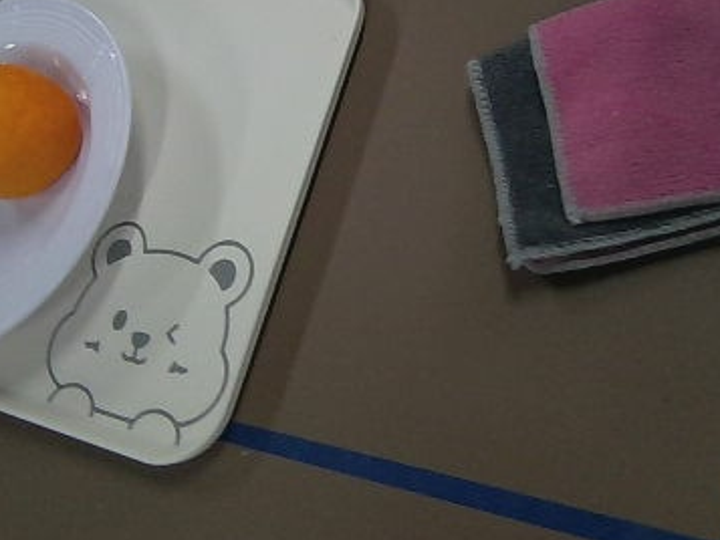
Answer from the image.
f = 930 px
What is the distance between the camera and the surface at (267, 164)? Reply in plain English. Answer: In this image, the depth of the surface at (267, 164) is roughly 47 centimeters.
Which is nearest the camera out of the surface at (128, 212) and the surface at (255, 498)? Reply in plain English. Answer: Depth-wise, of the surface at (128, 212) and the surface at (255, 498), the nearer is the surface at (255, 498).
Please tell me the depth of the surface at (307, 397) as seen from the camera. Reply in plain English. Answer: The distance between the camera and the surface at (307, 397) comes out to 42 centimeters.
From the camera, how far is the surface at (333, 329)? Reply in plain English. Answer: The surface at (333, 329) sits 43 centimeters from the camera.
